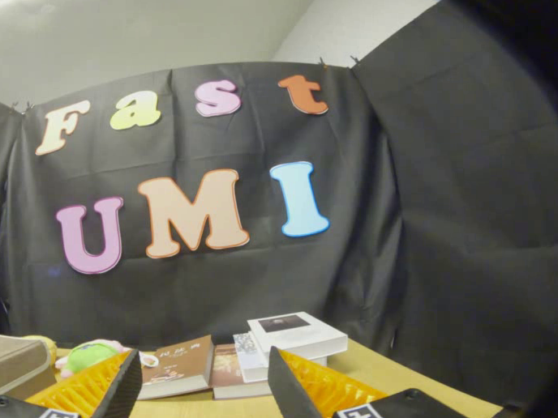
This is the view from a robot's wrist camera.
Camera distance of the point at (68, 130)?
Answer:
95.8 cm
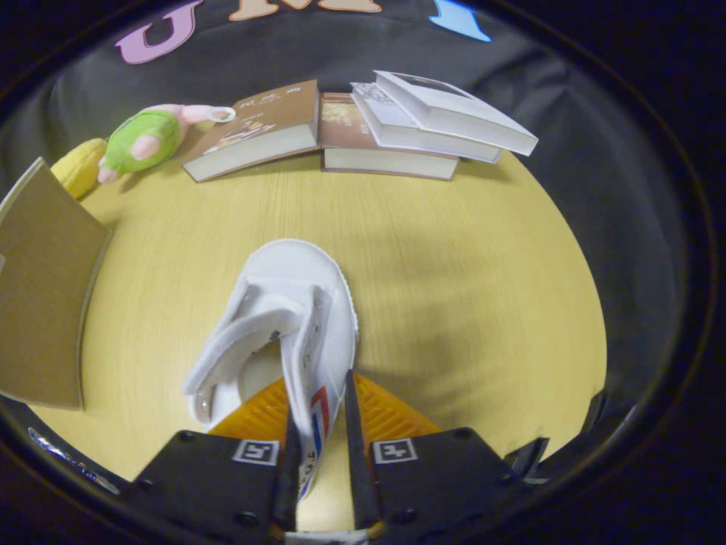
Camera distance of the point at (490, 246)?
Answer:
25.0 cm
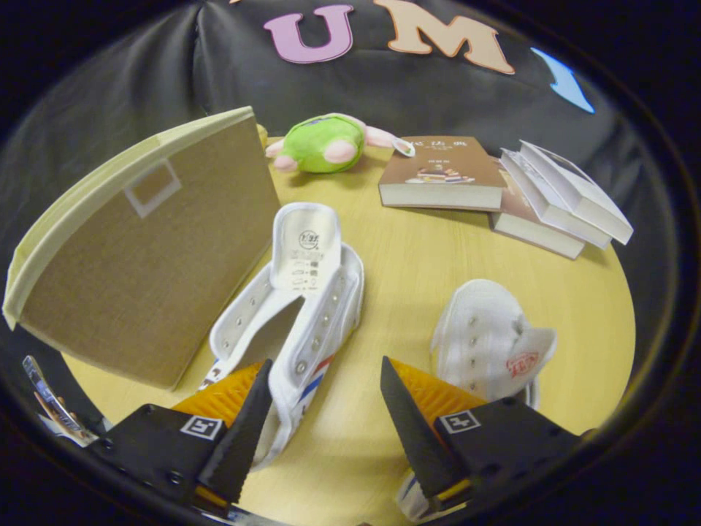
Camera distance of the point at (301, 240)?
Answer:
17.4 cm
